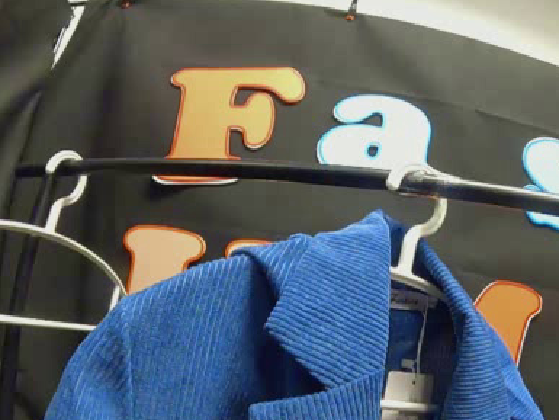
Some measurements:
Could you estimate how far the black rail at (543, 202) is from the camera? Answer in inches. 11.3 in
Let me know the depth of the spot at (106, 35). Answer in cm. 95.8 cm
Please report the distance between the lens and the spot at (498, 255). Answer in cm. 76.8 cm
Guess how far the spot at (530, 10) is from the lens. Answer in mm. 1192 mm
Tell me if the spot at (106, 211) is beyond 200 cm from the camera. no
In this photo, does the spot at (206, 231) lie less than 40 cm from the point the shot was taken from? no
